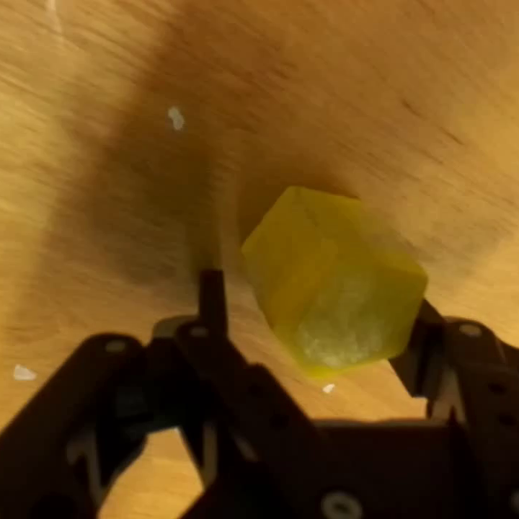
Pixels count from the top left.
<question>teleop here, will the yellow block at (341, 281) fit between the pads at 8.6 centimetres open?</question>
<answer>Yes</answer>
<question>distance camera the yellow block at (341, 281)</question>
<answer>11.5 centimetres</answer>
